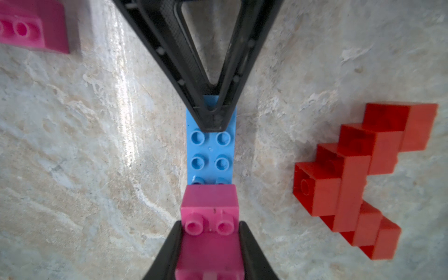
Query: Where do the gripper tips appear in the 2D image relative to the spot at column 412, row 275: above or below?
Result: Above
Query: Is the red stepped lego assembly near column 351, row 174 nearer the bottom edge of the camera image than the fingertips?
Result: No
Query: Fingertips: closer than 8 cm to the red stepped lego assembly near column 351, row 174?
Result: No
